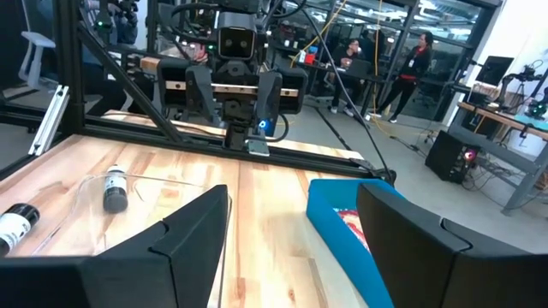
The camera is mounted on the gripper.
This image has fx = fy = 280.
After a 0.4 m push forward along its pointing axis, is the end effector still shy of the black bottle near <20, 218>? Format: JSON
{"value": false}
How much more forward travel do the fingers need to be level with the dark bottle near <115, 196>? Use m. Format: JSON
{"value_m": 0.266}
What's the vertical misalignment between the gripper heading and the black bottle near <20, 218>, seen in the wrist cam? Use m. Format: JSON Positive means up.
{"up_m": -0.139}
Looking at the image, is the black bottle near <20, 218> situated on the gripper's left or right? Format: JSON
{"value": "left"}
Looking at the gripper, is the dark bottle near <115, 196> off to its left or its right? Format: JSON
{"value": "left"}
